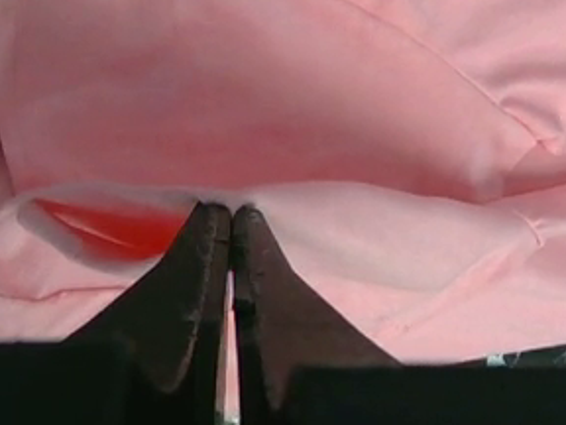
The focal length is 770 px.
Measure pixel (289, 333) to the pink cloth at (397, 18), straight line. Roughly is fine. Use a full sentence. The distance separating pixel (289, 333) and the pink cloth at (397, 18) is roughly 18 cm.
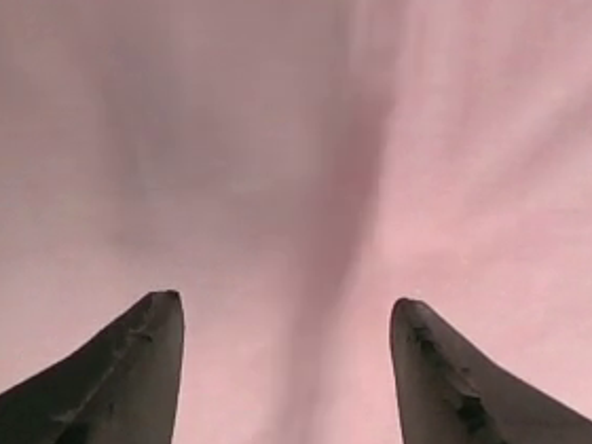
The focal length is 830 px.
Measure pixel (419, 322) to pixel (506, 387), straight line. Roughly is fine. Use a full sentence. The distance separating pixel (419, 322) and pixel (506, 387) is roughly 3 cm.
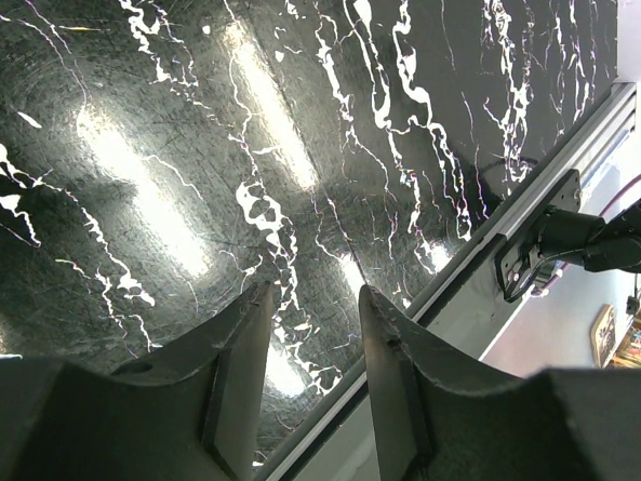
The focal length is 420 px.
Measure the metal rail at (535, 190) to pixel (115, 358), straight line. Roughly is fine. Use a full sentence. The distance separating the metal rail at (535, 190) and pixel (115, 358) is roughly 49 cm.
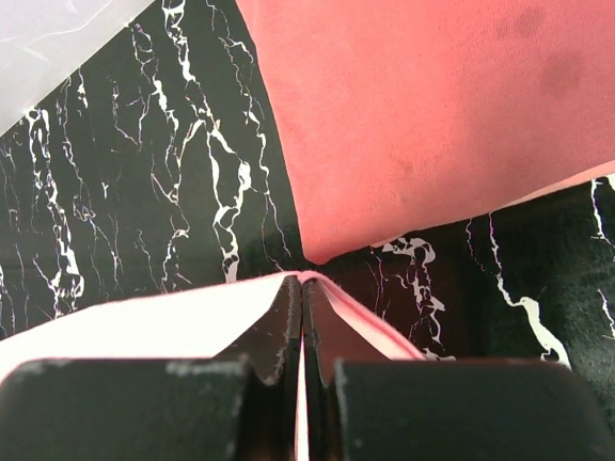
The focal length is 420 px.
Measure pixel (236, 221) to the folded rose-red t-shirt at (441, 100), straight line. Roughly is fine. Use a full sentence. The distance separating pixel (236, 221) and the folded rose-red t-shirt at (441, 100) is roughly 19 cm.
